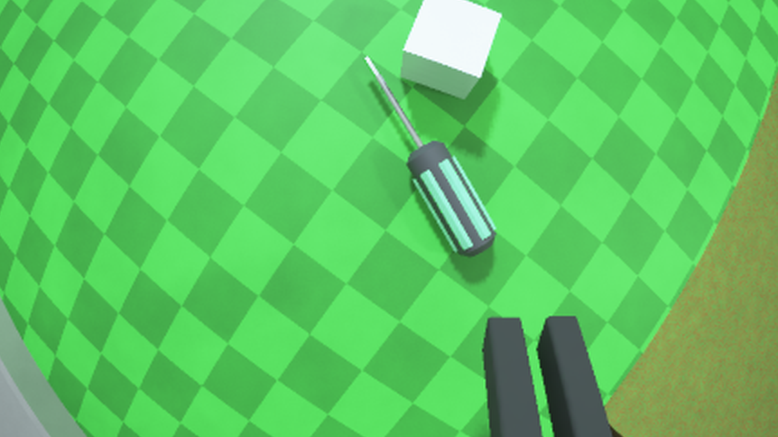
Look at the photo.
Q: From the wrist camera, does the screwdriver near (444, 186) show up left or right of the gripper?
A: Relative to the end effector, the screwdriver near (444, 186) falls on the left.
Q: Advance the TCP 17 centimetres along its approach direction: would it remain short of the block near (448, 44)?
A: nope
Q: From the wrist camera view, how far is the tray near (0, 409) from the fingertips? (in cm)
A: The gap from the gripper tips to the tray near (0, 409) is around 34.4 centimetres.
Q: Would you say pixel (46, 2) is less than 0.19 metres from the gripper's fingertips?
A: nope
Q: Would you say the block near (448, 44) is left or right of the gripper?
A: Aligning the TCP with the block near (448, 44) requires a shift to the left.
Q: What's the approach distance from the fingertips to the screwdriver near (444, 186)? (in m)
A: The remaining forward travel before the fingers are even with the screwdriver near (444, 186) is 0.072 metres.
